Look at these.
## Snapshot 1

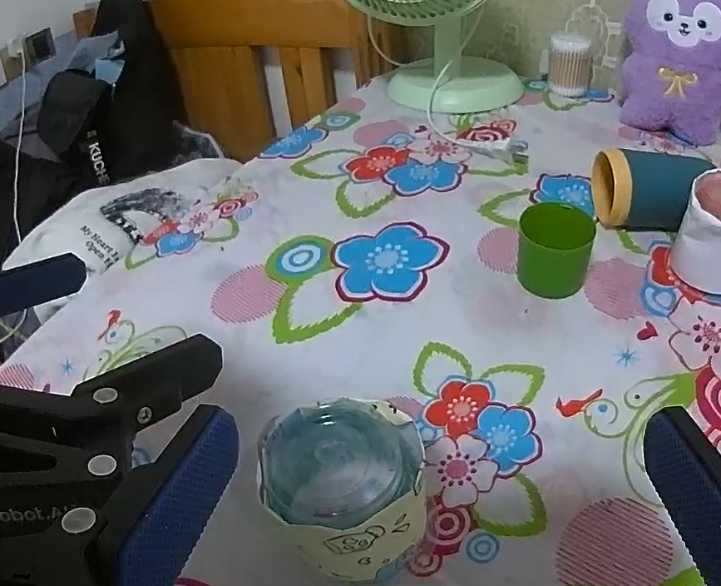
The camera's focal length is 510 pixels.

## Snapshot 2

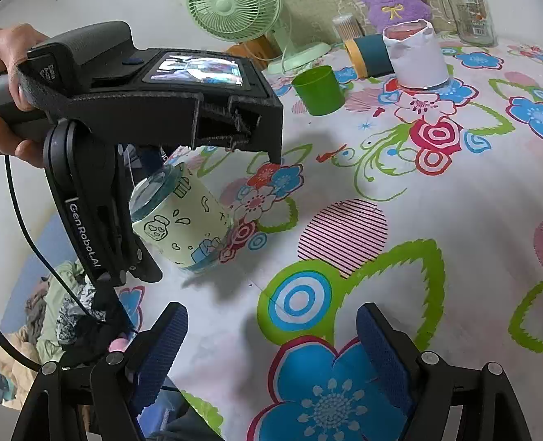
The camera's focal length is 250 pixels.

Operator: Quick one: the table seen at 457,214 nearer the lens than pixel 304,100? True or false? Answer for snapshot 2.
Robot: true
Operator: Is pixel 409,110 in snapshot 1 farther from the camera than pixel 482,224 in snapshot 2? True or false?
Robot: true
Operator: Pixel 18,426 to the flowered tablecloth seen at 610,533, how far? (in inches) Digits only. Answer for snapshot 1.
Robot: 9.8
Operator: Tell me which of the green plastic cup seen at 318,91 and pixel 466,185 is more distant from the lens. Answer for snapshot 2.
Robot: green plastic cup seen at 318,91
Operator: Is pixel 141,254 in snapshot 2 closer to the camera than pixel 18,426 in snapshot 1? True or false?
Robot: false
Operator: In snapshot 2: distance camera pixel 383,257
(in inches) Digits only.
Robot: 5.2
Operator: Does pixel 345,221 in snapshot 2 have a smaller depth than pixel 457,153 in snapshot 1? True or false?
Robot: true
